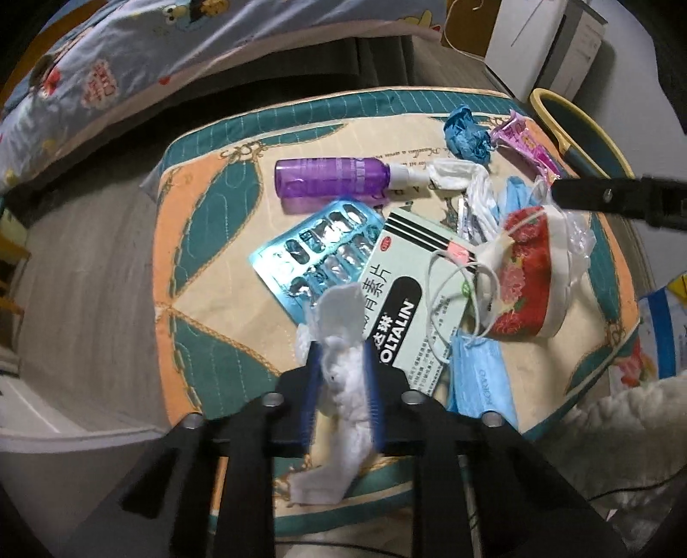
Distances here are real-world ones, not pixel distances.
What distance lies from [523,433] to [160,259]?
1.075 ft

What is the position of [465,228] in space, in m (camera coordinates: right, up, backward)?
(0.100, 0.045, -0.197)

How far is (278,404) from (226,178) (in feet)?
0.723

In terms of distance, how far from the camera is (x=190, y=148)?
0.775 feet

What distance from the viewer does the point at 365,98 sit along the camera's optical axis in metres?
0.254

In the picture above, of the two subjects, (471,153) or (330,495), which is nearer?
(330,495)

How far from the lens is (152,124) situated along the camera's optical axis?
623mm

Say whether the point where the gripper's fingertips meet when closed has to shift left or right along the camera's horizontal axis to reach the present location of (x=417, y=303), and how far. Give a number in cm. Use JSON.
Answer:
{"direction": "right", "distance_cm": 4.5}

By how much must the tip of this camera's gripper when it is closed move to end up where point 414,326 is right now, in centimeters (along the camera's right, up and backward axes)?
(4.2, 0.9, -2.3)

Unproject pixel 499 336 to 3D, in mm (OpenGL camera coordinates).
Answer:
(114, -39, -168)

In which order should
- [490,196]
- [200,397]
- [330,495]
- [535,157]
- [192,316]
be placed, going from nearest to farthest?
[330,495] < [200,397] < [192,316] < [490,196] < [535,157]

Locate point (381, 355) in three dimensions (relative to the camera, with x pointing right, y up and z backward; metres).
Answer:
(0.021, -0.041, -0.147)

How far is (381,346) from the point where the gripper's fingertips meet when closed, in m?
0.028

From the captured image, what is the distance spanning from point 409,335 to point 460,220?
112mm

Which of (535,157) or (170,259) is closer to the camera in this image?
(170,259)

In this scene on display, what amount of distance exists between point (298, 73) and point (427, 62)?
0.714 metres

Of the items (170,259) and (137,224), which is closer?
(170,259)

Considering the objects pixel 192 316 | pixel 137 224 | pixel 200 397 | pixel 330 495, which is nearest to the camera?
pixel 330 495

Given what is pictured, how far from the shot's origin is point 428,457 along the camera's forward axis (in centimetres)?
5.3

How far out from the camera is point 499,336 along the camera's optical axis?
0.168m

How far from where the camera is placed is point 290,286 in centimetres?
17.3

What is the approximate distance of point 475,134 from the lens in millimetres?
209

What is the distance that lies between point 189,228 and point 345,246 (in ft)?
0.459

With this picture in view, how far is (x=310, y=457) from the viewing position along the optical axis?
0.141 metres

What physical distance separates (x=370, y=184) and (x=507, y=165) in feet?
0.575

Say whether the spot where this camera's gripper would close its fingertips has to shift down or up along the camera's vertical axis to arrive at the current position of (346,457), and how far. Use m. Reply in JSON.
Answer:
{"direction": "down", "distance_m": 0.061}

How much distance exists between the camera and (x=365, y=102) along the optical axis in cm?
25.2
